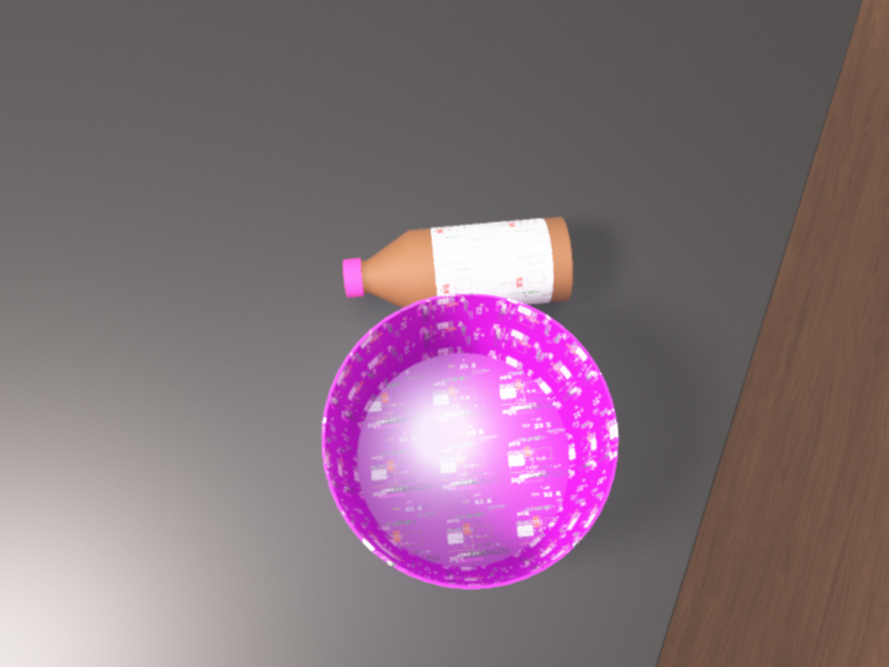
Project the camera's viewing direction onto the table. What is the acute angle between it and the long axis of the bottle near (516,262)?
Around 82 deg
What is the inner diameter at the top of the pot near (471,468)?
Around 18.4 cm
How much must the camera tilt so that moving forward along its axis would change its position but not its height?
Around 75 deg
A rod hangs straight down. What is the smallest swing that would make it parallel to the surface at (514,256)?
Around 80 deg
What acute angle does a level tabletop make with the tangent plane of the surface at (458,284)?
Around 41 deg
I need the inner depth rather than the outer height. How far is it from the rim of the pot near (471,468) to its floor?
Around 12.1 cm
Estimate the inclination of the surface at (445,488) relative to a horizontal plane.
Around 0 deg
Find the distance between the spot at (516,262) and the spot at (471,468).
Around 16.2 cm
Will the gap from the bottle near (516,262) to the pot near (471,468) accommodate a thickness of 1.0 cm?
Yes
